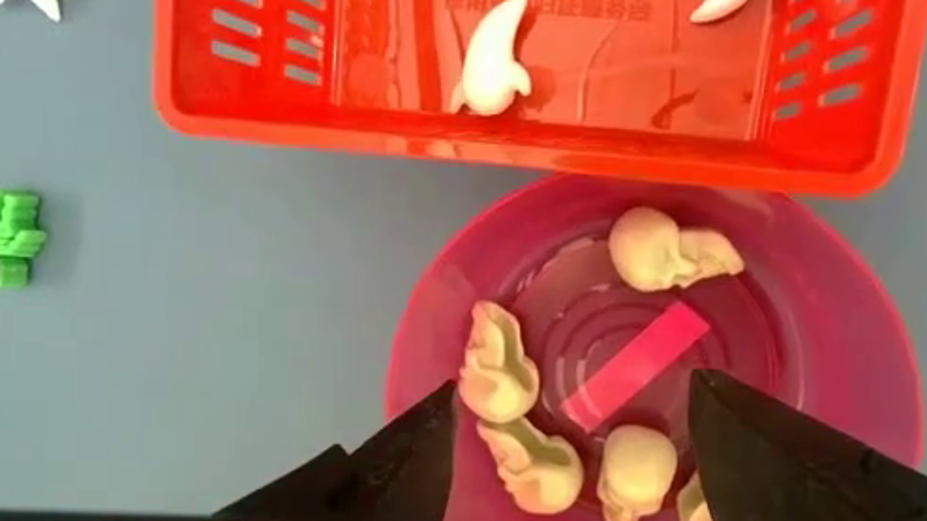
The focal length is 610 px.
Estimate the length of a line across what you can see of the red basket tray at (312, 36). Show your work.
True span ≈ 15.1 cm
Edge pixels: (156, 72), (916, 72)
Span in the image = 916 - 156 = 760 px
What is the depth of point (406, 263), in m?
0.187
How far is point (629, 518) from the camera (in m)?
0.174
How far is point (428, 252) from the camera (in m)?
0.185
